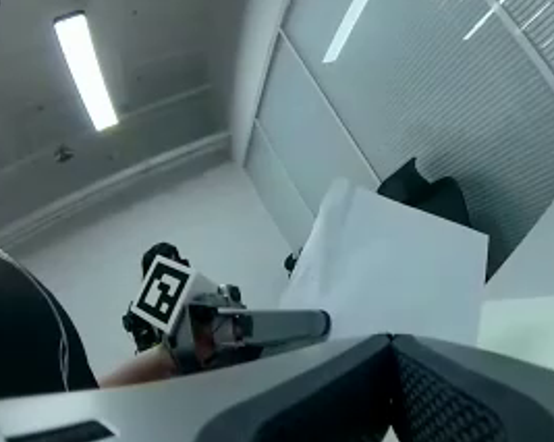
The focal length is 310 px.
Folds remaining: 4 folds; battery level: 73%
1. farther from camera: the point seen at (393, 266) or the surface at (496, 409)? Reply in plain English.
The point seen at (393, 266).
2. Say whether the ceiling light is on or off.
Switched on
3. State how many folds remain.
There are 4 folds remaining.
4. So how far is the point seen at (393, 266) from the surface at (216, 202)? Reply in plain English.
Approximately 382.6 cm.
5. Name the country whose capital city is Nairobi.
Kenya
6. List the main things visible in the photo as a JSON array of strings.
["ceiling light", "black-and-white square marker", "handheld device", "person's arm", "white panel", "black chair", "ribbed glass partition", "gripper jaws"]
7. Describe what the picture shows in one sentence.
A tilted indoor view looks up past dark gripper jaws at a white panel, a device with a black-and-white square marker beside a person's arm, a glass partition and a lit ceiling light.
